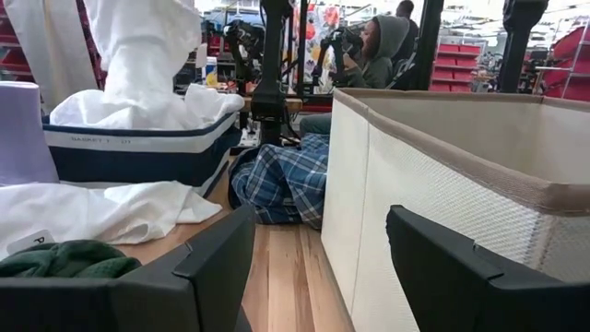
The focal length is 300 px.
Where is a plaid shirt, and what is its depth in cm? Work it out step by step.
Location: (277, 174)
Edges: (273, 223), (280, 148)
Apparent span = √((280 - 273)² + (223 - 148)²) = 75 px
Physical span ≈ 11.2 cm
Distance = focal length × physical span / apparent span = 300 × 11.2 / 75 = 44.8 cm
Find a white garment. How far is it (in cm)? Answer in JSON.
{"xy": [122, 215], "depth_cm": 39.0}
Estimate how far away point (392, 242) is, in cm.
10.0
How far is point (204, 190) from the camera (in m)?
0.527
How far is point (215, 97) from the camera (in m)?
0.602
